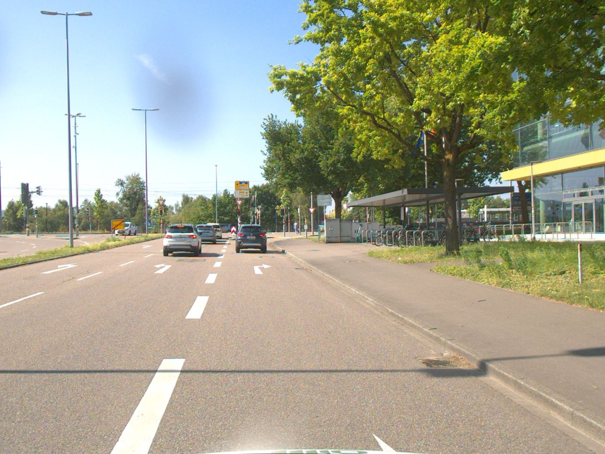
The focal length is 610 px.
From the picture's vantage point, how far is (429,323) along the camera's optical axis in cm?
917

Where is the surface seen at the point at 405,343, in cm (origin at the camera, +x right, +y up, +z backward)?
(137, -148, -820)

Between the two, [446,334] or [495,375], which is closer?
[495,375]

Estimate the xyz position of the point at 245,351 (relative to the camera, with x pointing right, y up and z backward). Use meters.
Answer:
(-0.71, -1.47, -7.58)

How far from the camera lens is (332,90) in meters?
21.8

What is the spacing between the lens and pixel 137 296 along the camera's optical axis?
13.0 m

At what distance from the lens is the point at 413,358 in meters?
7.28

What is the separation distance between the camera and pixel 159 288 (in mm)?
14785

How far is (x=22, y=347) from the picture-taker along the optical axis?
764 centimetres

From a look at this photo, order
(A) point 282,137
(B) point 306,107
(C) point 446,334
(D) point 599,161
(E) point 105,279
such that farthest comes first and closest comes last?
1. (A) point 282,137
2. (D) point 599,161
3. (B) point 306,107
4. (E) point 105,279
5. (C) point 446,334

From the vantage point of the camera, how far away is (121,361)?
22.7ft

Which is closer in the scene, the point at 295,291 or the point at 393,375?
the point at 393,375

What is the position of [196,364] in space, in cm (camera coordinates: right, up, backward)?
(-120, -148, -687)

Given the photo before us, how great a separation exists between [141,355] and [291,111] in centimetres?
1561

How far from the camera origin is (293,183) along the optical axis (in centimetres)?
4580

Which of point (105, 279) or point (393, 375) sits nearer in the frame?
point (393, 375)

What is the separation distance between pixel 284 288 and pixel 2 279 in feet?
27.5

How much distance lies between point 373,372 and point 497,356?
4.69 feet

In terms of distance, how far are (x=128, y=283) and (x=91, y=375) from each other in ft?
32.9

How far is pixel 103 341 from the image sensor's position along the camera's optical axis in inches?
317

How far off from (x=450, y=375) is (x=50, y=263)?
68.8ft

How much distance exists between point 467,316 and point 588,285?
3.89m

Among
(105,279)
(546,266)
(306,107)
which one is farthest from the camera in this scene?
(306,107)
